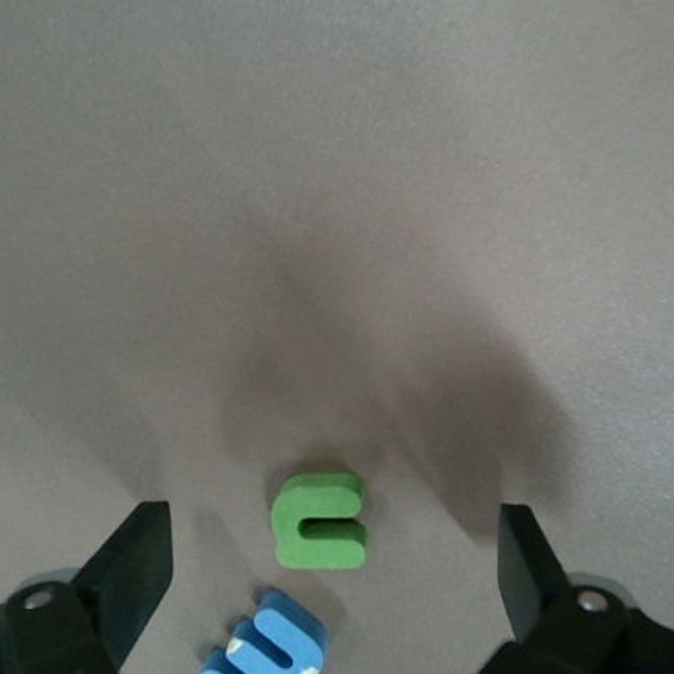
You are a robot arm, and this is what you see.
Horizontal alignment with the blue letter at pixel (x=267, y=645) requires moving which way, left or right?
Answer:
Left.
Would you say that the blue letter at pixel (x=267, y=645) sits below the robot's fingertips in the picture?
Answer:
Yes.
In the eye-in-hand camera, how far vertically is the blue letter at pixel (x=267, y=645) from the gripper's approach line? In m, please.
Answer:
0.03 m down.
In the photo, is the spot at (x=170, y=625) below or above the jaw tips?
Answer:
Below.
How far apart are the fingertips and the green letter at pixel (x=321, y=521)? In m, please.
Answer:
0.01 m.
